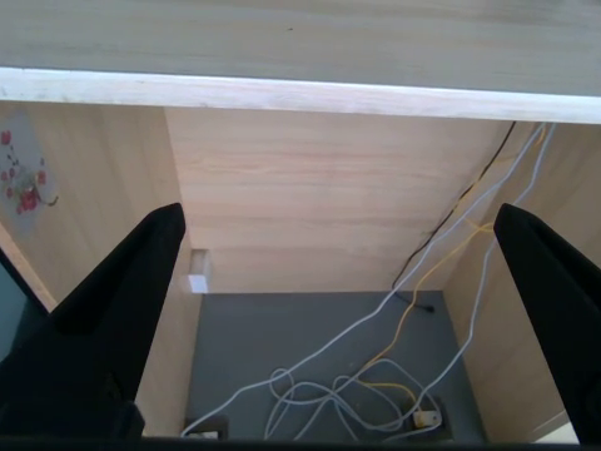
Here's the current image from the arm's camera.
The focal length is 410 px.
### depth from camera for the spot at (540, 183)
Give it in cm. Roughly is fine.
It's 81 centimeters away.

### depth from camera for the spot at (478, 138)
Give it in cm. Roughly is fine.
It's 84 centimeters away.

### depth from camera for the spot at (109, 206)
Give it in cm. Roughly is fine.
It's 48 centimeters away.

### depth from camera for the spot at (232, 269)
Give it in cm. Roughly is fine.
It's 110 centimeters away.

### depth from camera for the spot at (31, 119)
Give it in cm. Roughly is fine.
It's 32 centimeters away.

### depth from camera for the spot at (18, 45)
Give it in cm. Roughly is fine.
It's 20 centimeters away.

